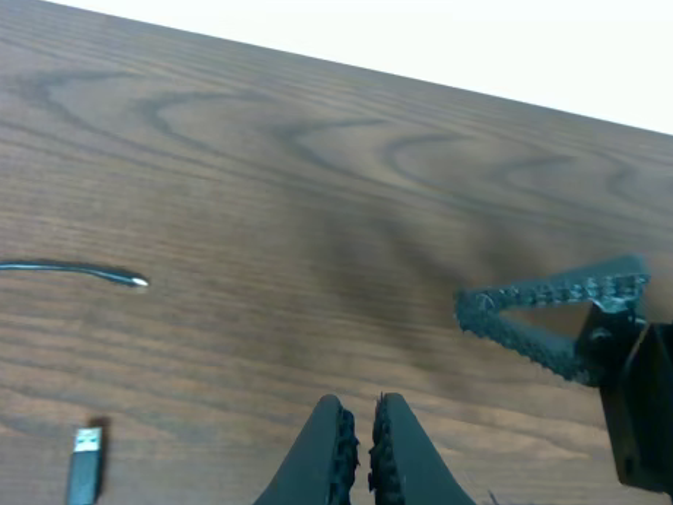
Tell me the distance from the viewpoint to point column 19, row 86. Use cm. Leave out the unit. 38.0
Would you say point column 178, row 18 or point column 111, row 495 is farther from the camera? point column 178, row 18
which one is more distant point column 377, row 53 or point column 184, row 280 point column 377, row 53
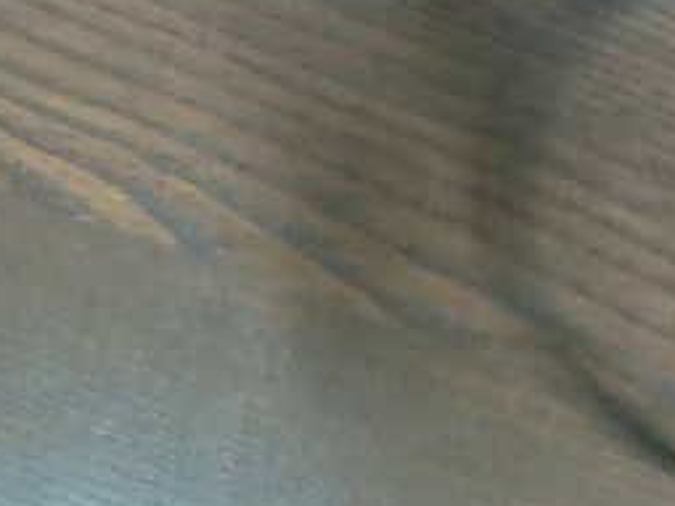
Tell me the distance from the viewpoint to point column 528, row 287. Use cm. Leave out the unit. 28.8
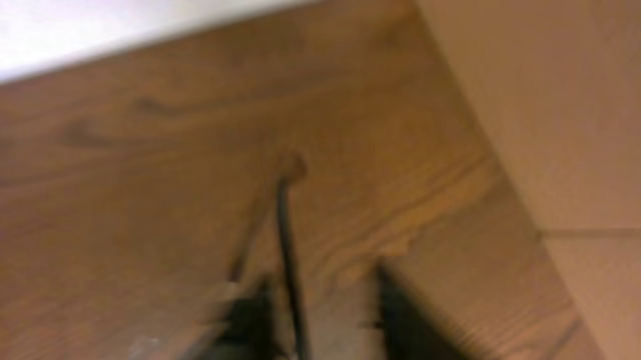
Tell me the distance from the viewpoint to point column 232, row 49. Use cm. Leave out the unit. 41.4
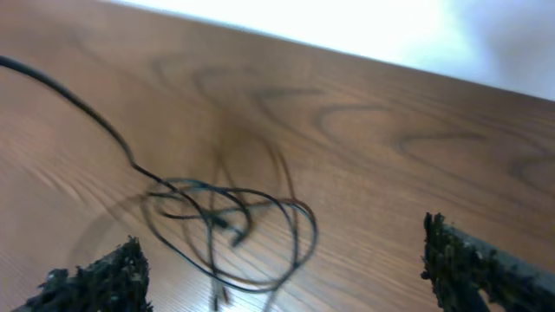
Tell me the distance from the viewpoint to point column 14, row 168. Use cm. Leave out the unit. 47.9
